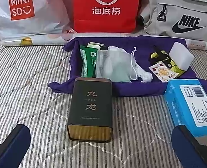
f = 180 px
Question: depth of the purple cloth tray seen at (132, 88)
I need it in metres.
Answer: It's about 0.401 m away.

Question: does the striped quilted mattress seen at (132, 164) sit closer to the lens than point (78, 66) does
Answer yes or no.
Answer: yes

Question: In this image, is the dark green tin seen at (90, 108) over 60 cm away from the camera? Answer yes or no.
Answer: no

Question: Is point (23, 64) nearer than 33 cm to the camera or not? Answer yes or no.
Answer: no

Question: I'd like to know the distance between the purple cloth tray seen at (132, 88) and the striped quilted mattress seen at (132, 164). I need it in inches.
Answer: Roughly 6.7 in.

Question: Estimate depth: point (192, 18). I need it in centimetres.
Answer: That's 55.6 cm.

